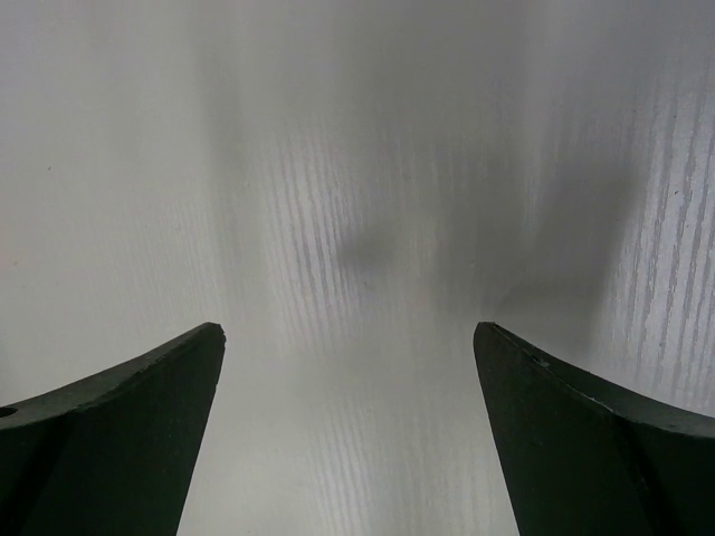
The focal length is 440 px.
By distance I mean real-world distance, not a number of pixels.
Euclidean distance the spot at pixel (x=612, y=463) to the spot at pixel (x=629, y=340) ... 7.9 centimetres
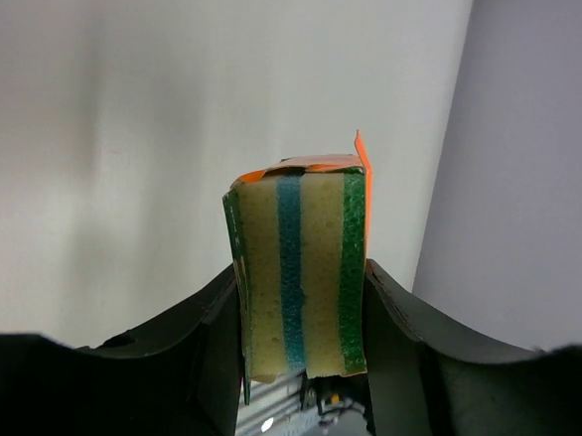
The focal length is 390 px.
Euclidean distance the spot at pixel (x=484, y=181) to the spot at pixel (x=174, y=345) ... 82.8 centimetres
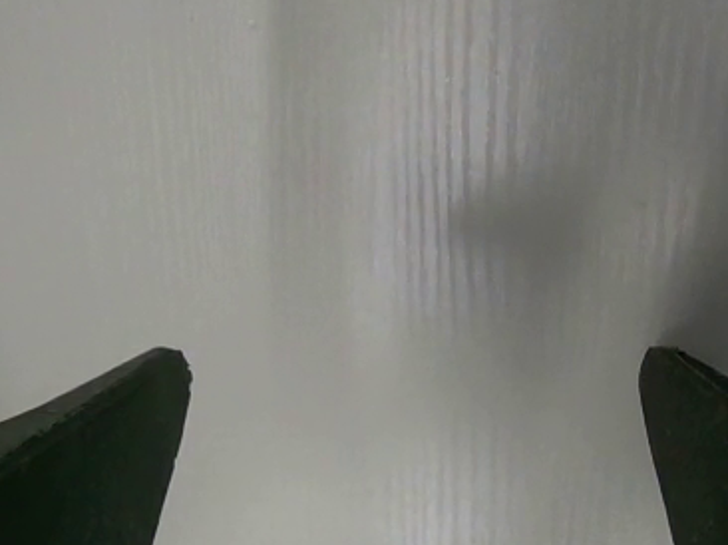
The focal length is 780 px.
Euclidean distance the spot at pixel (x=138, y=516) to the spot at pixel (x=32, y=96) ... 15.7 centimetres
